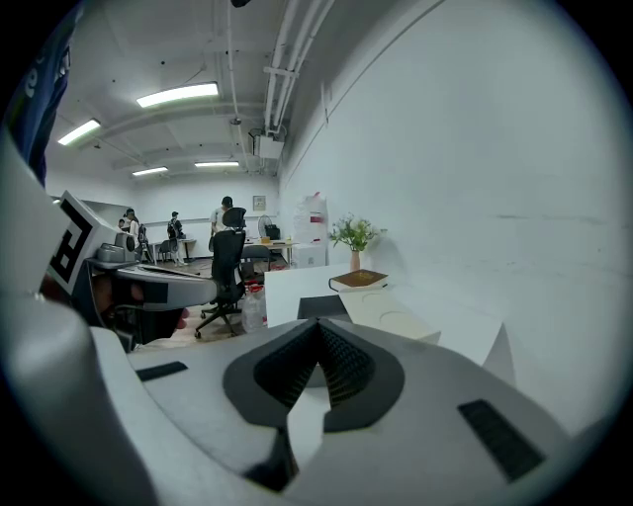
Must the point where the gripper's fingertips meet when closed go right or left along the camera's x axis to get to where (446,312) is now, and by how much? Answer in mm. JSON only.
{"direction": "right", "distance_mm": 424}

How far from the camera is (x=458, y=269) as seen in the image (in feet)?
1.368

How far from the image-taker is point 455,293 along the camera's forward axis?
16.75 inches

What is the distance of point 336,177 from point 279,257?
4175mm

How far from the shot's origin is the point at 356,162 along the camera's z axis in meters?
0.919

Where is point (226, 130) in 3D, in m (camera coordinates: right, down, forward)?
(-2.267, -2.913, 2.727)

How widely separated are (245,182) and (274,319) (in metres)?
5.458

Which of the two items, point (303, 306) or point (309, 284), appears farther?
point (309, 284)

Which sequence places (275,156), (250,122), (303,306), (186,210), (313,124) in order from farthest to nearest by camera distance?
(186,210) → (275,156) → (250,122) → (313,124) → (303,306)

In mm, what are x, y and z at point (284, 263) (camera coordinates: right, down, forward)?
(-985, 369, 4177)

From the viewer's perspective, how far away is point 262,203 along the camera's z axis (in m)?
4.940

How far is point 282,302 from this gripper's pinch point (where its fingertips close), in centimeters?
44.5

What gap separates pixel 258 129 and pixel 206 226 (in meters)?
3.671

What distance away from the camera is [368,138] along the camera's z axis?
2.535 ft

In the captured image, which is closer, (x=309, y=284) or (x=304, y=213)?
(x=309, y=284)

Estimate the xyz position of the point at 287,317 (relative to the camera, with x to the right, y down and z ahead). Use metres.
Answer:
(-0.095, 0.201, 0.421)

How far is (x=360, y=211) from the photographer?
940 millimetres

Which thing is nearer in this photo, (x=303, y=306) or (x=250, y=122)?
(x=303, y=306)

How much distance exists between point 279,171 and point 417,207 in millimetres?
4846

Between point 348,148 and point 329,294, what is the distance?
40.28 inches

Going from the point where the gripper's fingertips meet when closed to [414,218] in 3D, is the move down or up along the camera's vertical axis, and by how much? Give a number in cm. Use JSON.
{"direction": "up", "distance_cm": 19.0}

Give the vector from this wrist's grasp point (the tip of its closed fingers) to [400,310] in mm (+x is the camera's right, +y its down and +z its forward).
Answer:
(194, 87, 204)

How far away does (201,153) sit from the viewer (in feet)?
10.631

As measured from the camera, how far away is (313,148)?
5.440ft

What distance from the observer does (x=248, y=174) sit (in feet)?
15.054

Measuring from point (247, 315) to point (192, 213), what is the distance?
199.00 inches

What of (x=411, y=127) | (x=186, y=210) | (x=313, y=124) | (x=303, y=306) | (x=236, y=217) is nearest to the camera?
(x=303, y=306)
